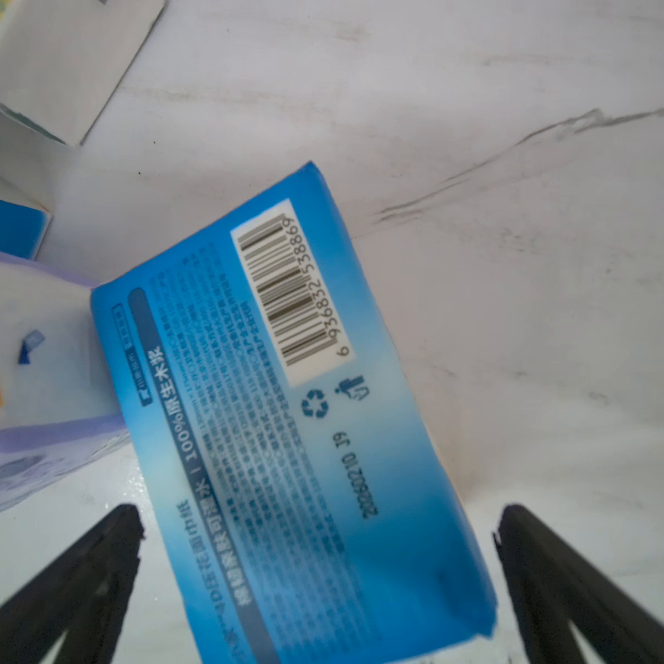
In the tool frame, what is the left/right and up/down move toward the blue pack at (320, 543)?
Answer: right: 0.0 centimetres and down: 0.7 centimetres
